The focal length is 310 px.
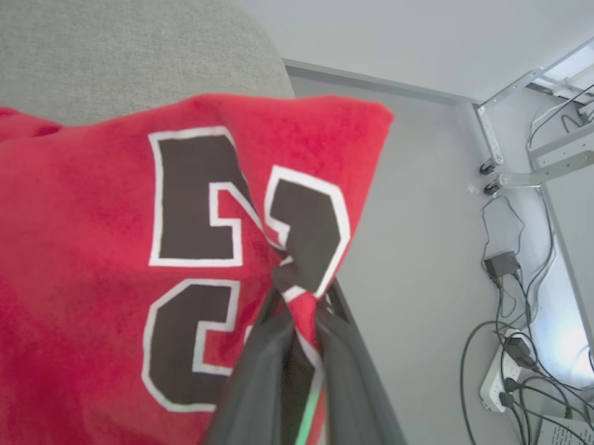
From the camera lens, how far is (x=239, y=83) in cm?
28.8

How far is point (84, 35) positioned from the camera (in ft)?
0.77

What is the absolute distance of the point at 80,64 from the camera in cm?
22.2

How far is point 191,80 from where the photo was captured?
0.876ft

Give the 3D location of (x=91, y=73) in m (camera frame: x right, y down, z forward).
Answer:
(-0.154, -0.112, 0.224)

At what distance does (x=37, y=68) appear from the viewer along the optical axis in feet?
0.67

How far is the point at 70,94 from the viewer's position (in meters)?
0.21

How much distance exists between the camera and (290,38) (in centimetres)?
66.8

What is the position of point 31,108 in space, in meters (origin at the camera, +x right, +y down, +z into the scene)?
(-0.174, -0.075, 0.193)

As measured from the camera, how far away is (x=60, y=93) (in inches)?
8.11

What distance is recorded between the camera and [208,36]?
0.997 ft
